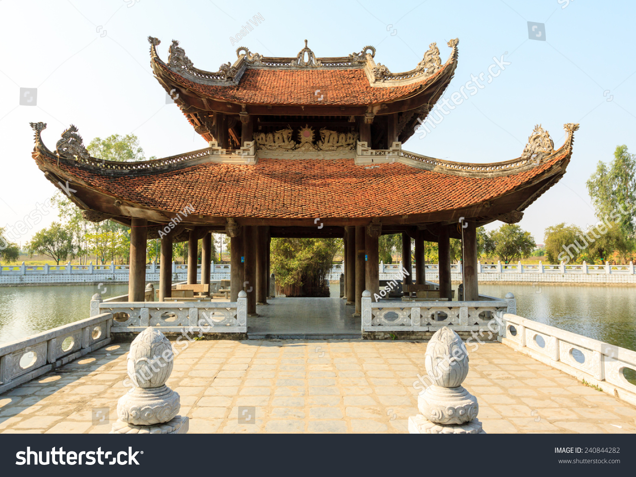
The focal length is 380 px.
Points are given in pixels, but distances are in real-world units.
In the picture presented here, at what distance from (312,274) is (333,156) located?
38.0 ft

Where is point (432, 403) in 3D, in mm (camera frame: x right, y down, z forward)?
(981, 1413, 3278)

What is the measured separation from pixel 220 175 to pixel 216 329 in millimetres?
4576

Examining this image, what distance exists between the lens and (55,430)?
4.48m

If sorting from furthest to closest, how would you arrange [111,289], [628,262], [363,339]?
[628,262] → [111,289] → [363,339]

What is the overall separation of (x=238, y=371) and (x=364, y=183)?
21.5 feet

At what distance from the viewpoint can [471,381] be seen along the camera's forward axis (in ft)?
20.5

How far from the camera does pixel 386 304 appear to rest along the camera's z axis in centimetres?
958

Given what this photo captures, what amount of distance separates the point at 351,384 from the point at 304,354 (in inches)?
87.3

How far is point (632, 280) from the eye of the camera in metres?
32.1

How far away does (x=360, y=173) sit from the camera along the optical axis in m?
11.9

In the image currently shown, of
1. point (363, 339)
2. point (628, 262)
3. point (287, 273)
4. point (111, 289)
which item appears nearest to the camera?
point (363, 339)

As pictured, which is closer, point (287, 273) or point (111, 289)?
point (287, 273)

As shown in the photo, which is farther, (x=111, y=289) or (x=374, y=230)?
(x=111, y=289)

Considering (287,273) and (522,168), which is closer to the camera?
(522,168)

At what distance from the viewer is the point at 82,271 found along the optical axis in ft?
116

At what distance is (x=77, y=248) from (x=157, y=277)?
23075 mm

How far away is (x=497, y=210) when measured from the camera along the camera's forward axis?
9778mm

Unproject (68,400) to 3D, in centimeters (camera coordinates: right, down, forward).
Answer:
(-356, 230, 545)

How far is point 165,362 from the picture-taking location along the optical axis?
3206mm

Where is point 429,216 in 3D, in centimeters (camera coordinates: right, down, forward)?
(287, -56, 988)

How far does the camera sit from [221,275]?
35.5 m

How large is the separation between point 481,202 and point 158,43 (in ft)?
34.1
